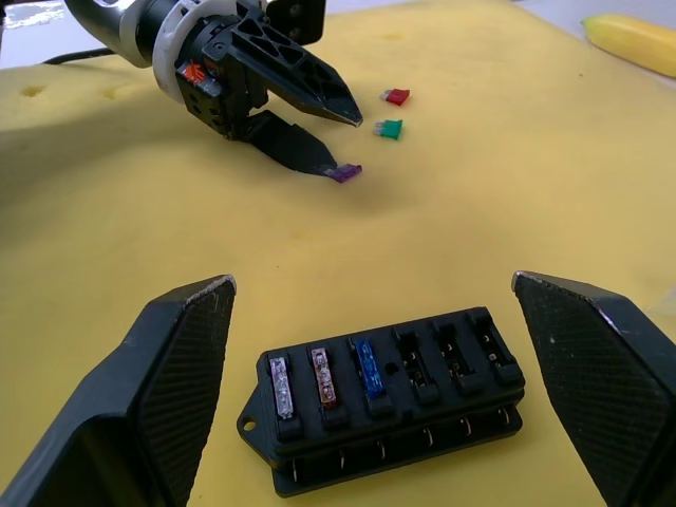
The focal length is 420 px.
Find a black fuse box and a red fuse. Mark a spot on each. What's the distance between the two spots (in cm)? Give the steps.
Black fuse box: at (392, 391), depth ≈ 14.6 cm
Red fuse: at (396, 95), depth ≈ 32.4 cm
Gap across the image ≈ 17.2 cm
Depth gap = 32.4 - 14.6 = 17.8 cm
Straight-line distance = sqrt(gap across the image^2 + depth gap^2) = sqrt(17.2^2 + 17.8^2) = 24.8 cm
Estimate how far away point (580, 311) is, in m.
0.078
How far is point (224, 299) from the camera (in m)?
0.097
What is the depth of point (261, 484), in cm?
14.6
